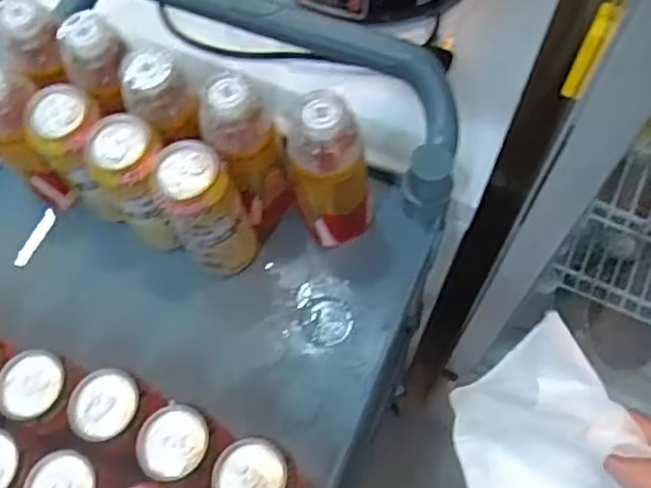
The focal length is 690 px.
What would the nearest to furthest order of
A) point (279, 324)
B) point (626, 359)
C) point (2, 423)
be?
1. point (2, 423)
2. point (279, 324)
3. point (626, 359)

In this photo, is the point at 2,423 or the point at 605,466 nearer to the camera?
the point at 605,466

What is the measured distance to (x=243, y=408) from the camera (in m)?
0.641

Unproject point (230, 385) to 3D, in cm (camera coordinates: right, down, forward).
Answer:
(-9.0, 13.3, 65.1)

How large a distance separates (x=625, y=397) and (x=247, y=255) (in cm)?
81.0

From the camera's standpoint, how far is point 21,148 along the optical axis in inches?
24.36

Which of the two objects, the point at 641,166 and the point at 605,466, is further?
the point at 641,166

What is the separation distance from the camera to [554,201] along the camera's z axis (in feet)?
2.021

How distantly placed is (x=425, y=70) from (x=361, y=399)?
0.308 meters

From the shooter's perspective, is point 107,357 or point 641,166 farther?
point 641,166

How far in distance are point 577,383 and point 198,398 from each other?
1.290 feet

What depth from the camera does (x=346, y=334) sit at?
0.661 m

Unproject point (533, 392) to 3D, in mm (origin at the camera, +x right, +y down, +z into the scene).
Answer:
(104, 75, 348)

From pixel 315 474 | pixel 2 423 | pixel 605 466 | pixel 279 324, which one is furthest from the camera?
pixel 279 324

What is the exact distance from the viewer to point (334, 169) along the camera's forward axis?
586 mm

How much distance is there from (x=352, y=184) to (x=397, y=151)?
17.7 cm

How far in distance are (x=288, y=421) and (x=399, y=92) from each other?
0.364 meters

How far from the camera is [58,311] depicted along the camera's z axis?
66.9 centimetres

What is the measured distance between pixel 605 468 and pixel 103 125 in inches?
17.76

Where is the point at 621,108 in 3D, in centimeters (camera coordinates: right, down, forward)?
(21.2, -9.7, 49.9)

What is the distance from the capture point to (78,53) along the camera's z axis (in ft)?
1.979

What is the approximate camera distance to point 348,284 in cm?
68.0

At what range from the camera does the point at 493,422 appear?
37.8cm
